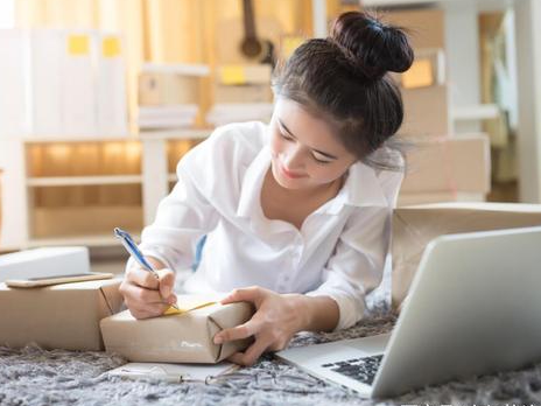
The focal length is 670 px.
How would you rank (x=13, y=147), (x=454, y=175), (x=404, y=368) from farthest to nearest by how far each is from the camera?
(x=13, y=147)
(x=454, y=175)
(x=404, y=368)

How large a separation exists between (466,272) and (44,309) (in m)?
0.65

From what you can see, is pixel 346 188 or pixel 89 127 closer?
pixel 346 188

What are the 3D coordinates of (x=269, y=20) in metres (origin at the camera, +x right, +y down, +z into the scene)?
(0.00, -0.80, 2.92)

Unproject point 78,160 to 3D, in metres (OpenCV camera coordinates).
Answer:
(-0.87, -0.19, 2.99)

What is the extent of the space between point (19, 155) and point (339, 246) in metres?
1.83

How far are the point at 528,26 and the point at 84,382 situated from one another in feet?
6.65

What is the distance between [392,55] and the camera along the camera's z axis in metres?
0.97

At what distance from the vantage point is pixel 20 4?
291 centimetres

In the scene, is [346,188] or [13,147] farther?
[13,147]

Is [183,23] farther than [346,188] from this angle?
Yes

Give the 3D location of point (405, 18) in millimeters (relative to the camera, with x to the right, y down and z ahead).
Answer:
(449, -617, 2253)

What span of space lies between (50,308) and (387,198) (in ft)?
2.02

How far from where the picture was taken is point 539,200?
7.32ft

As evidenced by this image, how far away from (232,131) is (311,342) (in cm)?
42

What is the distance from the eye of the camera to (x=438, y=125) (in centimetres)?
210

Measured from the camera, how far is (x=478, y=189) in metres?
2.08

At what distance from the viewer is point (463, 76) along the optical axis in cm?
250

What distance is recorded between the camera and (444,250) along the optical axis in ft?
2.03

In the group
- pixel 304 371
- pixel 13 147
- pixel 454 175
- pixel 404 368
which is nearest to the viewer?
pixel 404 368

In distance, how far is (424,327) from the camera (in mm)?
686

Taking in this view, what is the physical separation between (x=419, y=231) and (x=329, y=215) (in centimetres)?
16

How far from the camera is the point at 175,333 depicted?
87 centimetres
